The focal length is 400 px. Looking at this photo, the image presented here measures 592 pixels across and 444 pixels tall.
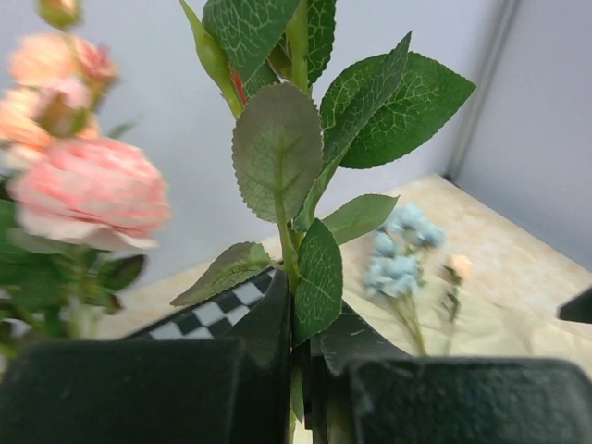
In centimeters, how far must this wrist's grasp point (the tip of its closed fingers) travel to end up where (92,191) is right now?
12.4

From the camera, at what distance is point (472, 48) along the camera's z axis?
32.66 inches

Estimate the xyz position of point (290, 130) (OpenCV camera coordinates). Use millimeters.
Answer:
(-1, -19, 83)

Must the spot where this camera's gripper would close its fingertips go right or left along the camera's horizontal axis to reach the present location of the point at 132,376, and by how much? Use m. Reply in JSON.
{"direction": "left", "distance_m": 0.016}

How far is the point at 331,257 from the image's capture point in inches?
3.88

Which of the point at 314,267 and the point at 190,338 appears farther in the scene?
the point at 190,338

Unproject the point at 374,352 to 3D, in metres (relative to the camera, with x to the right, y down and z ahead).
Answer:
(0.007, 0.011, 0.033)

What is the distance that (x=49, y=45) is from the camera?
0.974ft

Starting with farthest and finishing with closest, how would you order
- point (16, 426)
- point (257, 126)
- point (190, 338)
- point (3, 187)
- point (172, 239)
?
point (172, 239)
point (190, 338)
point (3, 187)
point (257, 126)
point (16, 426)

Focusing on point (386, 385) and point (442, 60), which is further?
point (442, 60)

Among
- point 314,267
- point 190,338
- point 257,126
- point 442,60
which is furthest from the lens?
point 442,60

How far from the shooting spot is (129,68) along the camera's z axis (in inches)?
19.53

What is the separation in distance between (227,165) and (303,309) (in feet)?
1.903

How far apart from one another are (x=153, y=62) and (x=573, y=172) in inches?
32.04

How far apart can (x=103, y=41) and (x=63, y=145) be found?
1.069 feet

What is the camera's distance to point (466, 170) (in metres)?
1.024

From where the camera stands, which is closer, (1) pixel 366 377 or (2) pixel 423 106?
(1) pixel 366 377

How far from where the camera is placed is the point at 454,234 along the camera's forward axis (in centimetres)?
84.7

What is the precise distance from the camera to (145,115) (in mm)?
539

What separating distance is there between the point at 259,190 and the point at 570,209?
94.8cm

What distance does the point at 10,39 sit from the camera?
0.404 metres

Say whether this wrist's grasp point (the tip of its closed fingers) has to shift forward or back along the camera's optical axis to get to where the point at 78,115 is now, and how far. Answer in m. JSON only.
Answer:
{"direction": "forward", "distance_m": 0.055}

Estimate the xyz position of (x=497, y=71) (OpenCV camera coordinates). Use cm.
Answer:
(44.5, -33.2, 86.8)

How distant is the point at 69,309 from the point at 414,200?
77.4cm

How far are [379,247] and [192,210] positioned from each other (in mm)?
334

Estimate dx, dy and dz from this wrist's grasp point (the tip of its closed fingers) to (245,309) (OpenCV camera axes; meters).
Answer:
(-0.085, 0.123, 0.502)

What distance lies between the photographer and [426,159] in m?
0.980
